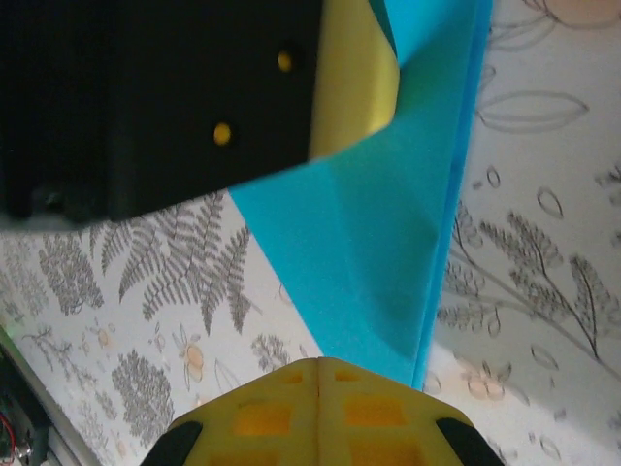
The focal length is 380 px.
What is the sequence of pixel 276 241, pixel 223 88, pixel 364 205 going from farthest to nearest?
1. pixel 276 241
2. pixel 364 205
3. pixel 223 88

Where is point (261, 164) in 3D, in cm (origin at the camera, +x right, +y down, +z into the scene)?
(-0.9, -1.2, 6.7)

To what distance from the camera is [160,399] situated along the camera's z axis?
0.191m

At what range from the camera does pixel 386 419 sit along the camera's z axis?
2.81 inches

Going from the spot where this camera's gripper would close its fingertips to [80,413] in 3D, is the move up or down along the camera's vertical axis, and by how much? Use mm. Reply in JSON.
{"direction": "down", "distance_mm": 86}

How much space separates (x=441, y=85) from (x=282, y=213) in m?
0.061

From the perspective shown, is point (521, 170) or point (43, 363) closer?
point (521, 170)

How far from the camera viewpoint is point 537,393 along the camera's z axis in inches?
3.62

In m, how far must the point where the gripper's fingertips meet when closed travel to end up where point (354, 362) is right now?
0.030

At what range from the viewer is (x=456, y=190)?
9.4 cm

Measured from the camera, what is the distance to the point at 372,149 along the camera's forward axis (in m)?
0.104

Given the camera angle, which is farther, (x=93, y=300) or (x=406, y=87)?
(x=93, y=300)

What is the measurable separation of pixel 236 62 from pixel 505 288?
7.8 centimetres

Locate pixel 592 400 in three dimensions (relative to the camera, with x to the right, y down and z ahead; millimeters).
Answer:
(64, 38, 86)

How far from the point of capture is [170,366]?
0.593 feet

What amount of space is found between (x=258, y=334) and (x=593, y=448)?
103 millimetres

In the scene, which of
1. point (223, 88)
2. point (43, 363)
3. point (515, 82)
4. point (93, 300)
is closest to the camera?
point (223, 88)

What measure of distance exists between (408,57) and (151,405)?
0.661 feet

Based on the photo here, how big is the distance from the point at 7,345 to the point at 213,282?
0.920ft

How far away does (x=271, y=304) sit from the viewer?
0.137 m

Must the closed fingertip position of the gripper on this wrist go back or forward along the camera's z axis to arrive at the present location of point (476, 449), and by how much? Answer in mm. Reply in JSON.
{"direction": "back", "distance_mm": 39}

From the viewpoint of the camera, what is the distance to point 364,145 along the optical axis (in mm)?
105

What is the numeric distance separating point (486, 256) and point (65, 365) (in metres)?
0.276

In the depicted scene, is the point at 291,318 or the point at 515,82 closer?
the point at 515,82

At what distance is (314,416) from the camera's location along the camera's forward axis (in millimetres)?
64

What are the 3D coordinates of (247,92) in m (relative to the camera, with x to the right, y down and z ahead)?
(-0.011, -0.023, 0.062)

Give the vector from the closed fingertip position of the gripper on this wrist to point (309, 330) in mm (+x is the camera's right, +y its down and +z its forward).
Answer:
(-3, -2, 36)
